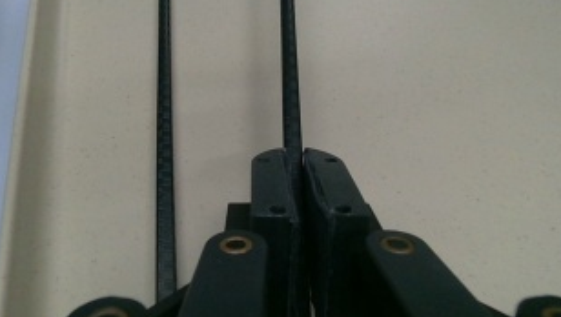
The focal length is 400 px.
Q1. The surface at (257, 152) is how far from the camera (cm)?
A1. 12.4 cm

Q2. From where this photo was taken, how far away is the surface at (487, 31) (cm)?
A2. 16.9 cm

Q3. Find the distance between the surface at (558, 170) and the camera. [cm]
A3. 13.5 cm

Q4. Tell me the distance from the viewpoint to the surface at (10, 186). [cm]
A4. 9.6 cm

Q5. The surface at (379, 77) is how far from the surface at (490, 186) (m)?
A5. 0.053 m

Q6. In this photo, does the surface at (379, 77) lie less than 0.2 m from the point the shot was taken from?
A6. Yep

